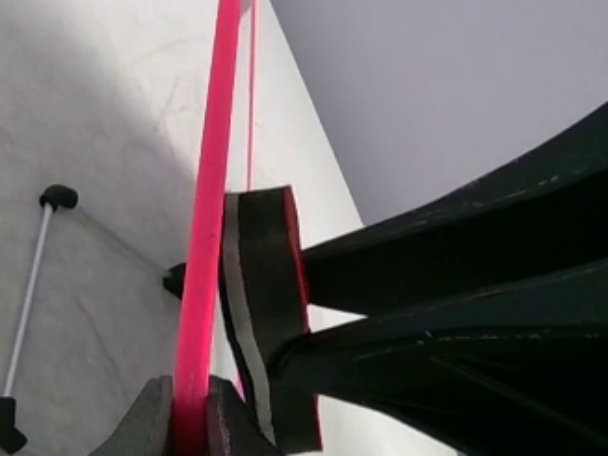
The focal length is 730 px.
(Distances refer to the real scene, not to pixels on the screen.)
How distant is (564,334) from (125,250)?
319 millimetres

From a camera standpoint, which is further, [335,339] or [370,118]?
[370,118]

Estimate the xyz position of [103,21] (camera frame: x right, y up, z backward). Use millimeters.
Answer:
(-141, 144, -513)

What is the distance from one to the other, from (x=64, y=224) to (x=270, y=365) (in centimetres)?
25.7

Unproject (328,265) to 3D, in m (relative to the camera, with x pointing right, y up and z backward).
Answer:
(0.006, -0.010, -0.187)

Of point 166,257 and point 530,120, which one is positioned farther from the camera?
point 530,120

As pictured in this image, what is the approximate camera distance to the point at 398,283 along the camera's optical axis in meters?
0.192

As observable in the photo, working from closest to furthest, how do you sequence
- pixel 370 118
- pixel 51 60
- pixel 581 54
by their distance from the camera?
1. pixel 51 60
2. pixel 581 54
3. pixel 370 118

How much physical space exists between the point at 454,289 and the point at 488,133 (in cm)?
68.4

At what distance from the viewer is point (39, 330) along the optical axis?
345 millimetres

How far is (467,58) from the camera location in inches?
33.31

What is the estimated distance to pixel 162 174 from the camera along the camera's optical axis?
1.647ft

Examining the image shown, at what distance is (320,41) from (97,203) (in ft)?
1.739

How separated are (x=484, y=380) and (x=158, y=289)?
30.6 cm

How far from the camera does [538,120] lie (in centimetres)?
83.1

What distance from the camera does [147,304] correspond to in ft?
1.418

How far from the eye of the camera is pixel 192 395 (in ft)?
0.411

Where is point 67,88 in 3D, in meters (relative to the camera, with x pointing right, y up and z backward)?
(-0.145, 0.086, -0.445)

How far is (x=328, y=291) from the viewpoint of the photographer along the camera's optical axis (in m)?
0.192

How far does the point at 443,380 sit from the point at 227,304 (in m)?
0.054

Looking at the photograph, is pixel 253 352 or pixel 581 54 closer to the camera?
pixel 253 352

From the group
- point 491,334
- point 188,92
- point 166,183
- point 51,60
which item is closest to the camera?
point 491,334

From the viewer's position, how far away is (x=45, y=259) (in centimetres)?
36.9
